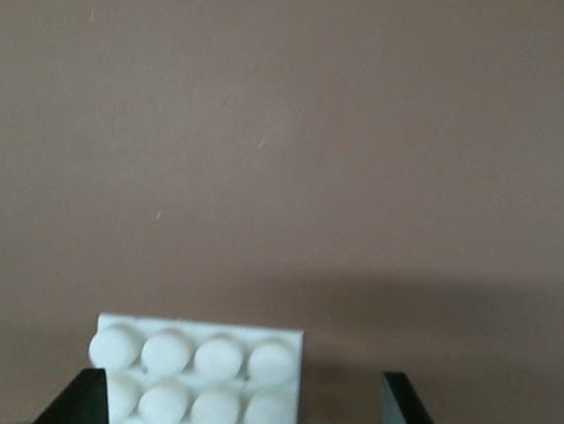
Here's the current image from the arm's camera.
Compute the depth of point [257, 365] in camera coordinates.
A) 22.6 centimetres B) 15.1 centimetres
A)
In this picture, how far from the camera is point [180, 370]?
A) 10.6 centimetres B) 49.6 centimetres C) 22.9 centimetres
C)
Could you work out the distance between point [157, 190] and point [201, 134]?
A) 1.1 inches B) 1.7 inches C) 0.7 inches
B)
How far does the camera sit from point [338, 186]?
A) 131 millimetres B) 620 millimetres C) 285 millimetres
C)
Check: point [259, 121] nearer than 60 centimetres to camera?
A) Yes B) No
A)
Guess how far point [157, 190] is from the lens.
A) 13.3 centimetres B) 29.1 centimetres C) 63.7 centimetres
B)
